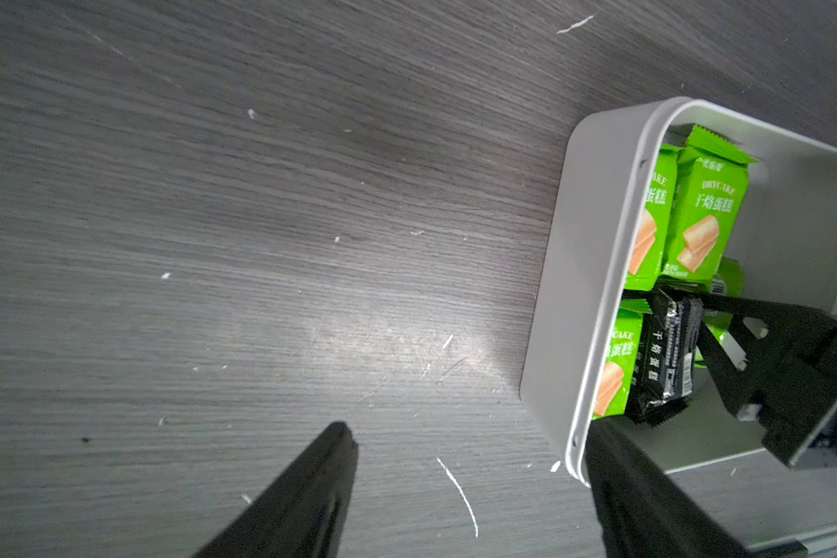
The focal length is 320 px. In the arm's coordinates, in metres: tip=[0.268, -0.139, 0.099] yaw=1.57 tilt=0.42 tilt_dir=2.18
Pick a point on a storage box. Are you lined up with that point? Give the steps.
Storage box: at (804, 219)
Spot straight below the gripper: (403, 324)
Gap right in the picture ≈ 0.268 m
Gap up in the picture ≈ 0.045 m
Picture right, in the arm's axes = (cos(yaw), sin(yaw)) = (cos(1.57), sin(1.57)) = (0.001, 1.000)
Picture up, in the arm's axes = (-sin(yaw), cos(yaw)) = (-1.000, 0.001)
Move = gap right × picture right + gap up × picture up = 0.268 × (0.001, 1.000) + 0.045 × (-1.000, 0.001) = (-0.045, 0.268) m
Target = tip + move = (0.268, -0.139) + (-0.045, 0.268) = (0.223, 0.129) m
Distance to move = √((-0.045)² + 0.268²) = 0.272 m
Lined up (within 0.02 m)? 0.272 ≥ 0.02, so no
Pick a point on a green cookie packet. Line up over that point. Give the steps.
Green cookie packet: at (627, 327)
Spot straight below the gripper: (403, 324)
Gap right in the picture ≈ 0.118 m
Gap up in the picture ≈ -0.005 m
Picture right, in the arm's axes = (cos(yaw), sin(yaw)) = (cos(1.57), sin(1.57)) = (0.001, 1.000)
Picture up, in the arm's axes = (-sin(yaw), cos(yaw)) = (-1.000, 0.001)
Move = gap right × picture right + gap up × picture up = 0.118 × (0.001, 1.000) + (-0.005) × (-1.000, 0.001) = (0.005, 0.118) m
Target = tip + move = (0.268, -0.139) + (0.005, 0.118) = (0.273, -0.021) m
Distance to move = √(0.005² + 0.118²) = 0.118 m
Lined up already (within 0.02 m)? 0.118 ≥ 0.02, so no
